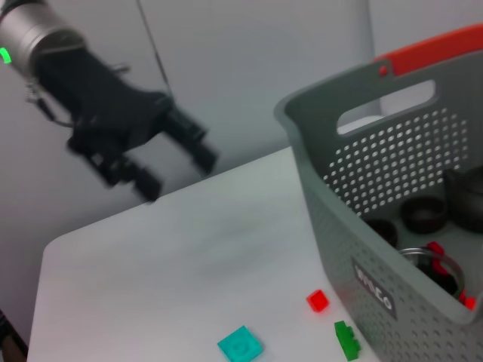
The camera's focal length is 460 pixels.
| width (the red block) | 0.7 inches |
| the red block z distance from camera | 17.9 inches |
